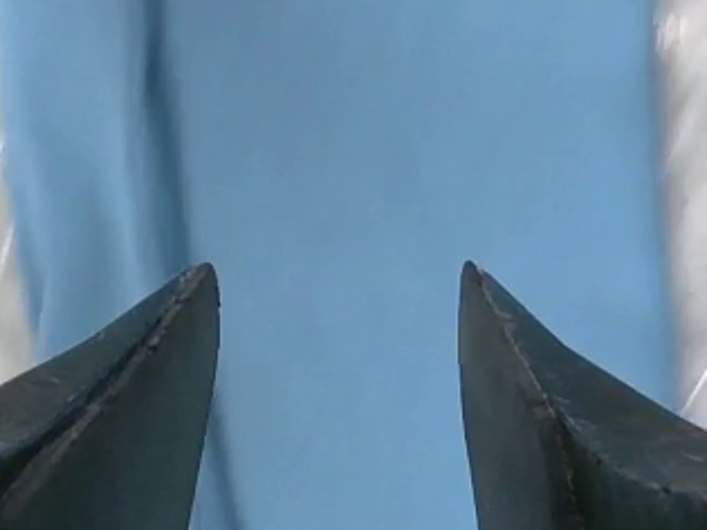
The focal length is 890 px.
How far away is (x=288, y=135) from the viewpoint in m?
0.31

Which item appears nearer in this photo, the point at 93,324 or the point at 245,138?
the point at 245,138

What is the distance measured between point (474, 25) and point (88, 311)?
0.20 m

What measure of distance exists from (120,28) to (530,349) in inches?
10.88

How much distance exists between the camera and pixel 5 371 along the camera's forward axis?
1.282 feet

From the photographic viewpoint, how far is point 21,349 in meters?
0.38

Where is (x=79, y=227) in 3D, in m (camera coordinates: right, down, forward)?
(-0.111, -0.015, 0.359)

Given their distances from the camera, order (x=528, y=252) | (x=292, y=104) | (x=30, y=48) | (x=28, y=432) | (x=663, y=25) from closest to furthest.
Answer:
(x=28, y=432), (x=663, y=25), (x=528, y=252), (x=292, y=104), (x=30, y=48)

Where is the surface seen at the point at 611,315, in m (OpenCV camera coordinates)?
(0.076, 0.015, 0.262)

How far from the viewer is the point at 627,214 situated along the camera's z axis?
10.08 inches

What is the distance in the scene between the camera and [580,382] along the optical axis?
0.10 m

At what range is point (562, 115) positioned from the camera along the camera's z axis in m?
0.26

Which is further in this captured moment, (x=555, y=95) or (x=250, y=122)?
(x=250, y=122)

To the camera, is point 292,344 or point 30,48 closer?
point 292,344

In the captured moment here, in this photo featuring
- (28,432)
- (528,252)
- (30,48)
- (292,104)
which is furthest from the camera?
(30,48)

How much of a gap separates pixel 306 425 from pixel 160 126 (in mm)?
124

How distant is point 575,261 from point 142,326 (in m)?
0.18

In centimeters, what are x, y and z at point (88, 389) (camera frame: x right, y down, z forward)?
(-2.8, 1.3, 9.3)

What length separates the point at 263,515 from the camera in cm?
33.3

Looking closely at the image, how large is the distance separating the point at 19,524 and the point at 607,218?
0.715 ft

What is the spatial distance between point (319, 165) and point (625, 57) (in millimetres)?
108

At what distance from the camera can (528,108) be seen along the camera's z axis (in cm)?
26.6

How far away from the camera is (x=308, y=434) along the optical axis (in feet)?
1.05
